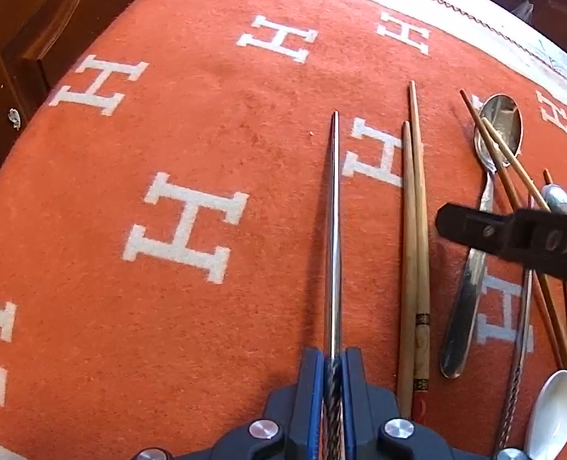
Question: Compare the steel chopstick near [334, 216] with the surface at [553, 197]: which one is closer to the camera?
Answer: steel chopstick near [334, 216]

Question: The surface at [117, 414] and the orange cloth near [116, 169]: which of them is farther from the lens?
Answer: orange cloth near [116, 169]

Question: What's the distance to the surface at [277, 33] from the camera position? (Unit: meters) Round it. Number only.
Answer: 0.23

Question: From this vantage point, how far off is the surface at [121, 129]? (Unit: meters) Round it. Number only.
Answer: 0.18

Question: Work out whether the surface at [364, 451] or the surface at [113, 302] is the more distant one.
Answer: surface at [113, 302]

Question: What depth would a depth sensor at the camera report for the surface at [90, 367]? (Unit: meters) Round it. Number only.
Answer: 0.13

